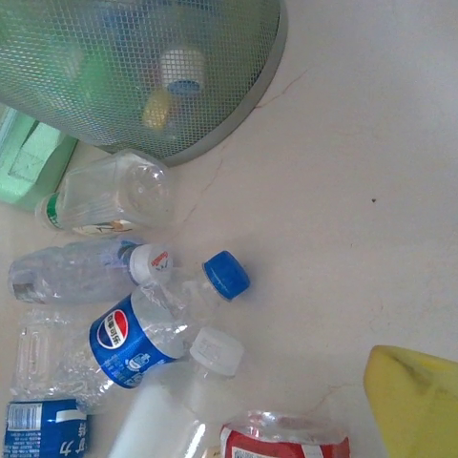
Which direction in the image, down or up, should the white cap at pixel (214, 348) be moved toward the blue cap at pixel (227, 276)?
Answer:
Up
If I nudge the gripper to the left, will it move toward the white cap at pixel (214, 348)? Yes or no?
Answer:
No
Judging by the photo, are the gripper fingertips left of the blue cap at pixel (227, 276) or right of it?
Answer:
Left
